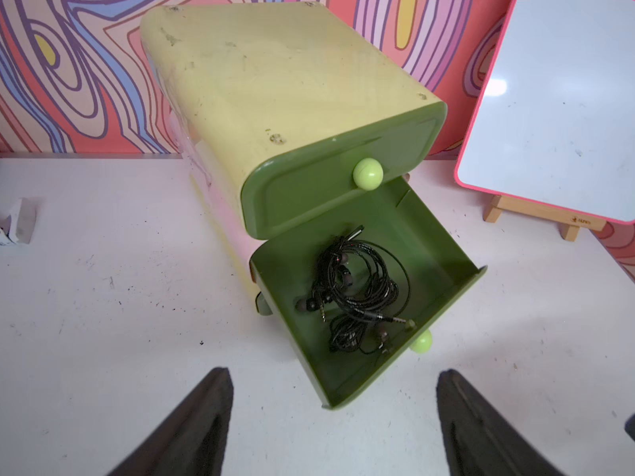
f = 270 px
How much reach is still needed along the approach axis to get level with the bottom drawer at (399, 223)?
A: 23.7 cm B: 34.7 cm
A
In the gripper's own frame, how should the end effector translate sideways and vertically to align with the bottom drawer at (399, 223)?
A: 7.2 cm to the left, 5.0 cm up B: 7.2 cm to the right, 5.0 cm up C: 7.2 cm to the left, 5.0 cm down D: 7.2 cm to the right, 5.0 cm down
D
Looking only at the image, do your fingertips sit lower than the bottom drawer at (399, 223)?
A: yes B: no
A
